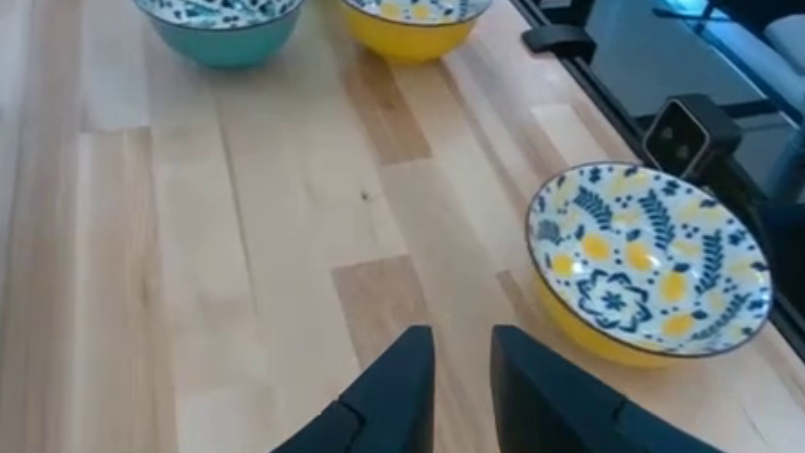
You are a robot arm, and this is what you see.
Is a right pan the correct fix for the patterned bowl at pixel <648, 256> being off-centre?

Yes

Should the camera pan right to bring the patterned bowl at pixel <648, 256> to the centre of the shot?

Yes

